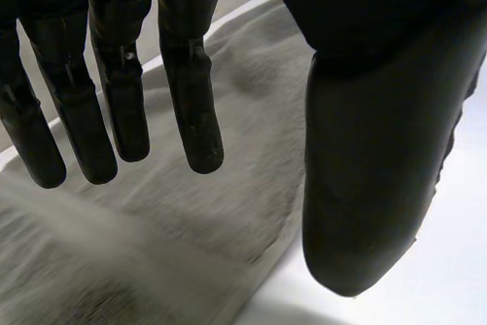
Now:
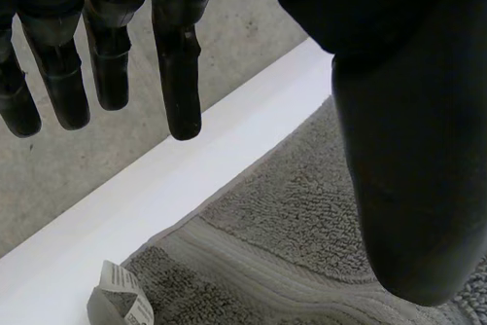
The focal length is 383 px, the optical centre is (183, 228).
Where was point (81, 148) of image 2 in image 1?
out of view
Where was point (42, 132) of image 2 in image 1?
out of view
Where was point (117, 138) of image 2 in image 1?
out of view
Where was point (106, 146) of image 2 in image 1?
out of view
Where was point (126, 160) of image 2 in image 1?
out of view
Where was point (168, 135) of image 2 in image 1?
hidden
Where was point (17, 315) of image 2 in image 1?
out of view
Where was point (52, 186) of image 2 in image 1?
out of view
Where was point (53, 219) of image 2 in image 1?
out of view
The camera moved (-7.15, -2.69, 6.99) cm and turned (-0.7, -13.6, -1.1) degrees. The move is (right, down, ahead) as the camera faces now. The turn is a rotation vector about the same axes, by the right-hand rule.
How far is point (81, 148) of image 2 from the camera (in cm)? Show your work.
In image 1: out of view, so can't triangulate
Estimated depth ≈ 56.2 cm
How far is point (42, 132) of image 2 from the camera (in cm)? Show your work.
In image 1: out of view, so can't triangulate
Estimated depth ≈ 53.3 cm
